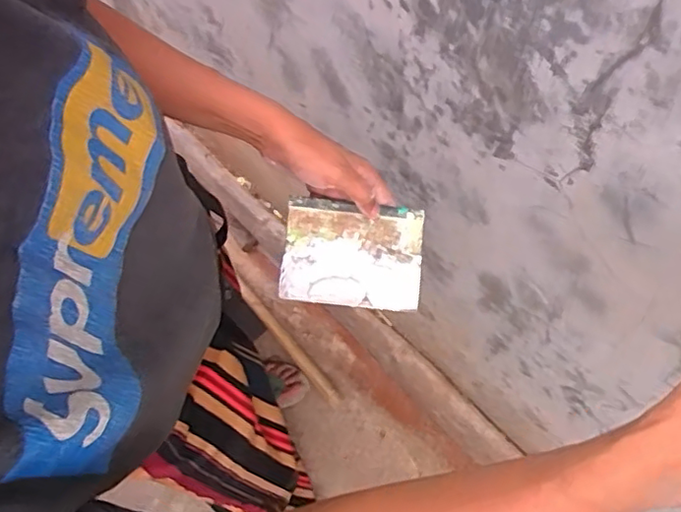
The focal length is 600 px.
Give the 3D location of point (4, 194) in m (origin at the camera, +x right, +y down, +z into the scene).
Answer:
(-0.132, -0.024, 0.236)

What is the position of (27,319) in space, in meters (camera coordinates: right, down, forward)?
(-0.131, 0.027, 0.250)

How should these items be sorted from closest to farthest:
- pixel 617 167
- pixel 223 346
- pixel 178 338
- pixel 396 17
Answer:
pixel 178 338, pixel 617 167, pixel 396 17, pixel 223 346

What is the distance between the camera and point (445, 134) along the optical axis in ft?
1.946

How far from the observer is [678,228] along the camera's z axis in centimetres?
43.9

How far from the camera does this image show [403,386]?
4.046 feet

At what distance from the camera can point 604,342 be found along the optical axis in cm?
63.4

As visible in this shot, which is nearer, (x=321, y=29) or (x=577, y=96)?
(x=577, y=96)

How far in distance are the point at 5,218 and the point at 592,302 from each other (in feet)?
1.750

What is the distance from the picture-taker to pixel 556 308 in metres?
0.670

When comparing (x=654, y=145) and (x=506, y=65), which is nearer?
(x=654, y=145)

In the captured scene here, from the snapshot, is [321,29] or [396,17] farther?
[321,29]

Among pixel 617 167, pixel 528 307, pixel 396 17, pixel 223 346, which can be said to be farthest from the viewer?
pixel 528 307

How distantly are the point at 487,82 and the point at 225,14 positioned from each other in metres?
0.446

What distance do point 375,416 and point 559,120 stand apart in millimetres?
904

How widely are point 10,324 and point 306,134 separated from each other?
285mm

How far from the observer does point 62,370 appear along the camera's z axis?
0.271 meters

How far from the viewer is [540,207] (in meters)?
0.558

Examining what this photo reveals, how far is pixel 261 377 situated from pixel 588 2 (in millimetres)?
575

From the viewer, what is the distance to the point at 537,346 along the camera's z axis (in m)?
0.781

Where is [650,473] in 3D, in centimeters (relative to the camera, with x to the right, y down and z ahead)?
(14.7, 10.3, 28.5)

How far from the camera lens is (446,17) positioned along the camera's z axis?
18.54 inches

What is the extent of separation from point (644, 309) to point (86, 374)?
1.540 feet
